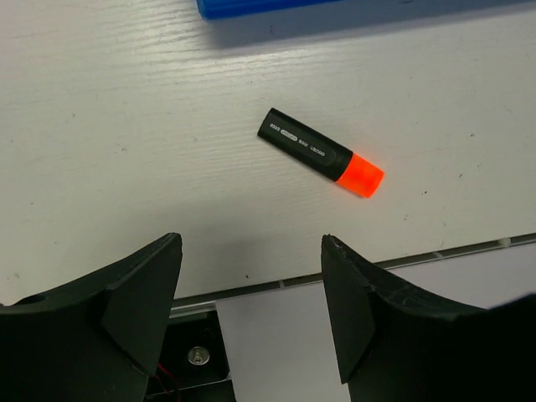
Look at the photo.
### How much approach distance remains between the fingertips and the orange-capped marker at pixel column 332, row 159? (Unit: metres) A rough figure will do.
0.11 m forward.

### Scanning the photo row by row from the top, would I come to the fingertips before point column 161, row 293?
Yes.

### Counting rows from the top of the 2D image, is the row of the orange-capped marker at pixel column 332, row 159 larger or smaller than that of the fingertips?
Smaller.

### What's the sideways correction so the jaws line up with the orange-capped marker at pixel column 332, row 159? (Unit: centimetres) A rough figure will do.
6 cm right.

